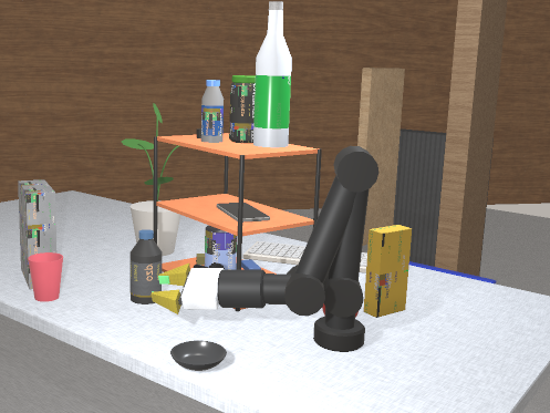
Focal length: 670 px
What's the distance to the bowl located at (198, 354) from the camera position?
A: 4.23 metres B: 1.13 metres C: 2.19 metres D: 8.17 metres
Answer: B
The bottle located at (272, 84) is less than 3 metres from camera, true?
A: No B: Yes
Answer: B
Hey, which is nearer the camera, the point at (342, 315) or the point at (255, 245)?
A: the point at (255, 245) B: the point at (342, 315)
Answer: B
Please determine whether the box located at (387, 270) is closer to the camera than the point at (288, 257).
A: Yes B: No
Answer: A
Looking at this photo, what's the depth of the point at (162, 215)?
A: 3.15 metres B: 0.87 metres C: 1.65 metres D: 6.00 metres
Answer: C
